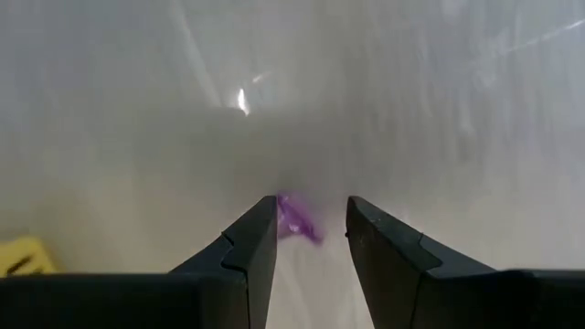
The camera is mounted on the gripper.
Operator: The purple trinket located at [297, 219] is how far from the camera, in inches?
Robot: 4.6
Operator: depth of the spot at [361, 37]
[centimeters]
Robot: 9.8
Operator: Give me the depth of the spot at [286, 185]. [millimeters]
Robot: 114
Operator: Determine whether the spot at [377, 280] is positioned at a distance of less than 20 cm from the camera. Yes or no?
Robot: yes
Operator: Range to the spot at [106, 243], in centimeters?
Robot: 12.7
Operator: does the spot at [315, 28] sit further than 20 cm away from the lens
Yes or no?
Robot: no
